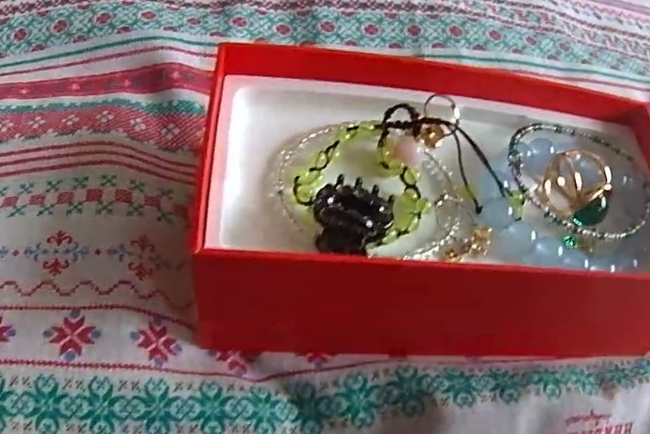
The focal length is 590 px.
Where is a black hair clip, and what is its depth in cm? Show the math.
Position in the image: (347, 217)
Endpoints: (312, 210), (387, 228)
Span in the image = √((387 − 312)² + (228 − 210)²) = 77 px
Physical span ≈ 2.3 cm
Distance = focal length × physical span ÷ span in the image = 590 × 2.3 ÷ 77 = 17.6 cm
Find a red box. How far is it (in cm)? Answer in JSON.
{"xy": [440, 305], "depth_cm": 17.7}
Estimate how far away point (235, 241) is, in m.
0.18
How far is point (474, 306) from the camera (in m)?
0.18
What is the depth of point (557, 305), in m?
0.18
